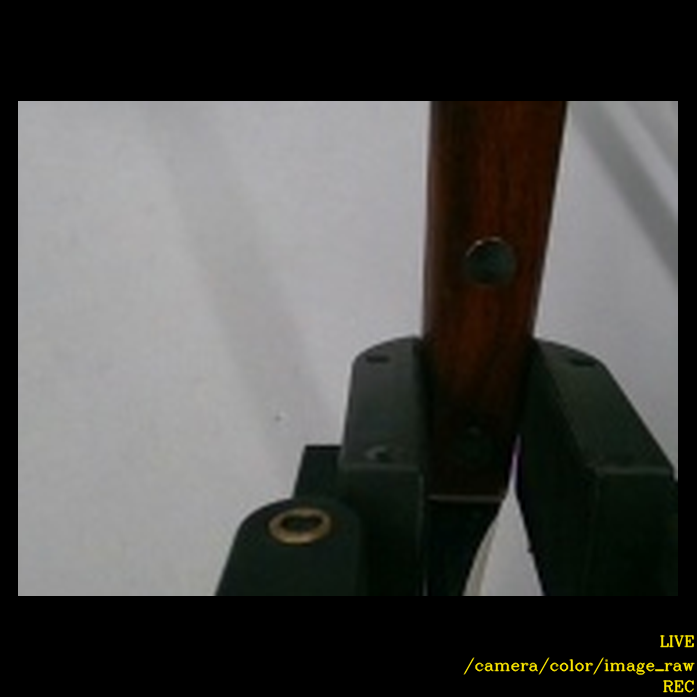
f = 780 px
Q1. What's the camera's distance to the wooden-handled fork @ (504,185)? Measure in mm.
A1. Around 82mm.

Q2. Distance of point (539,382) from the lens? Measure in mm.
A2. Around 90mm.

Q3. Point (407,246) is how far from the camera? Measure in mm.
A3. Around 194mm.

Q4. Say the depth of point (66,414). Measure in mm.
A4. Around 191mm.

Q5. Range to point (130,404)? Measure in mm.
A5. Around 190mm.

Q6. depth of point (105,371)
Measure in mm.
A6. Around 194mm.

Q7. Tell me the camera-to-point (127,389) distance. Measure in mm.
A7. Around 191mm.

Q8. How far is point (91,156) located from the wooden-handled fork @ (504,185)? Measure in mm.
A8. Around 160mm.

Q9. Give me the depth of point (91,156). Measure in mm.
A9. Around 213mm.

